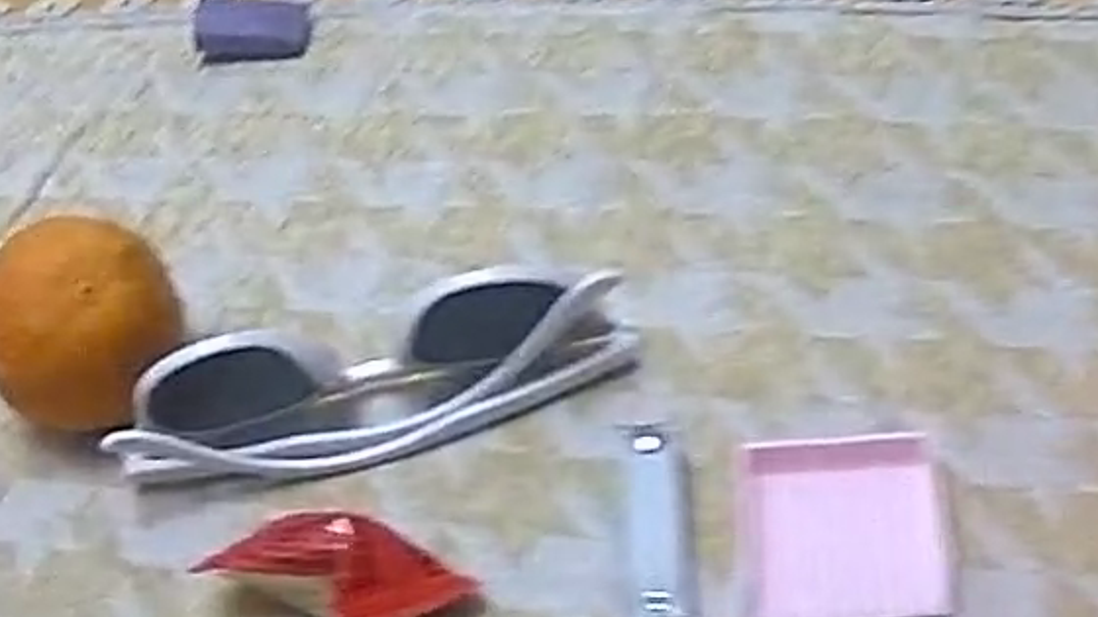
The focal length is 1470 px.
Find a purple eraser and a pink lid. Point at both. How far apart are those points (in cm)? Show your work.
Purple eraser: pixel (253, 20), depth ≈ 48.3 cm
Pink lid: pixel (844, 529), depth ≈ 30.3 cm
Gap in the image plane ≈ 21.6 cm
Depth gap = 48.3 - 30.3 = 18.0 cm
Total distance = √(gap in the image plane² + depth gap²) = √(21.6² + 18.0²) = 28.1 cm
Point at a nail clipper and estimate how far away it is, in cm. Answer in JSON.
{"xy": [657, 539], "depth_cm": 30.7}
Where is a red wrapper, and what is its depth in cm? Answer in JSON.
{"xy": [344, 567], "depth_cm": 29.7}
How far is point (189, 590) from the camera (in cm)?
32.6
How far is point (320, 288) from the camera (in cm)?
39.5
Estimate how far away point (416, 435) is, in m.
0.343
